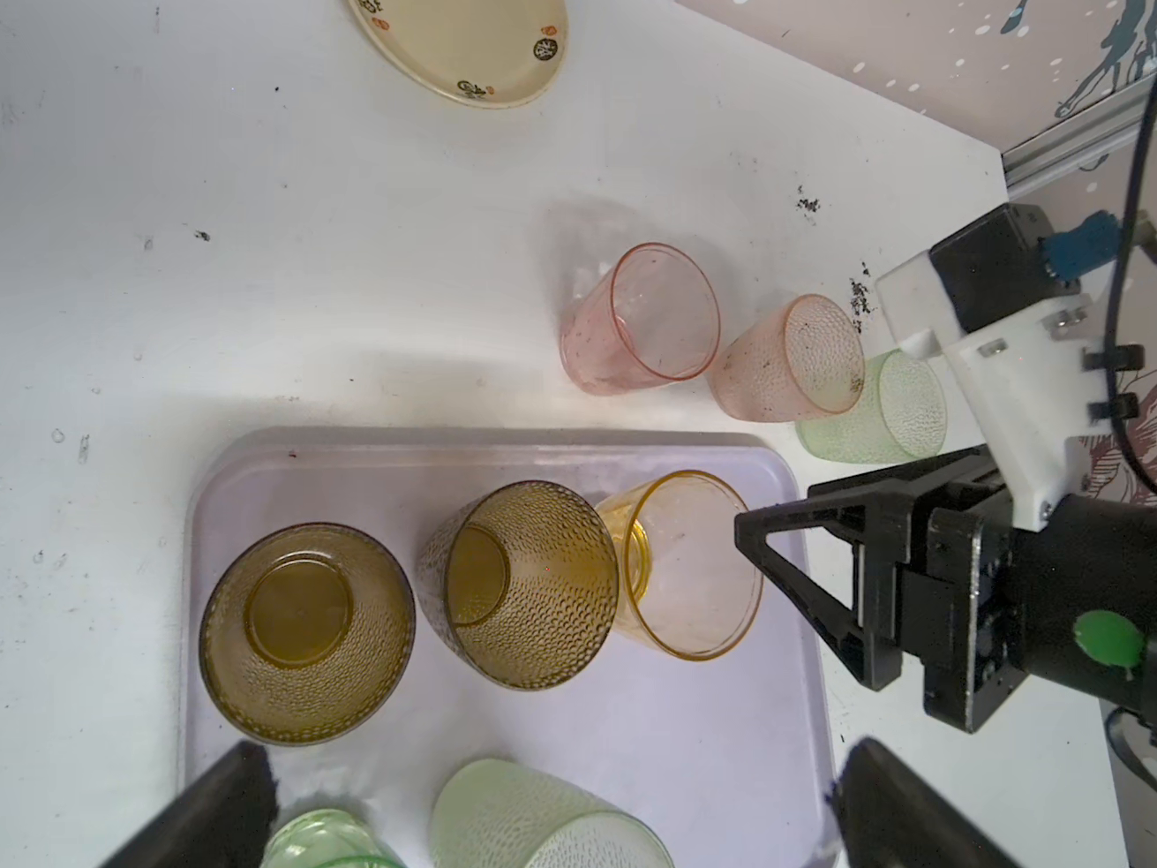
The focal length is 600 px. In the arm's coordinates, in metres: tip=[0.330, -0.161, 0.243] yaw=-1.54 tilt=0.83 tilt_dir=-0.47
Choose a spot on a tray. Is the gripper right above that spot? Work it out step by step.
Tray: pixel (701, 744)
Spot straight below the gripper: (341, 646)
Offset right in the picture ≈ 0.222 m
Offset up in the picture ≈ -0.067 m
Picture right, in the arm's axes = (cos(yaw), sin(yaw)) = (cos(-1.54), sin(-1.54)) = (0.031, -1.000)
Picture up, in the arm's axes = (-sin(yaw), cos(yaw)) = (1.000, 0.031)
Move = offset right × picture right + offset up × picture up = 0.222 × (0.031, -1.000) + (-0.067) × (1.000, 0.031) = (-0.060, -0.224) m
Target = tip + move = (0.330, -0.161) + (-0.060, -0.224) = (0.270, -0.385) m
Distance to move = √((-0.060)² + (-0.224)²) = 0.232 m
Lined up (within 0.02 m)? 0.232 ≥ 0.02, so no
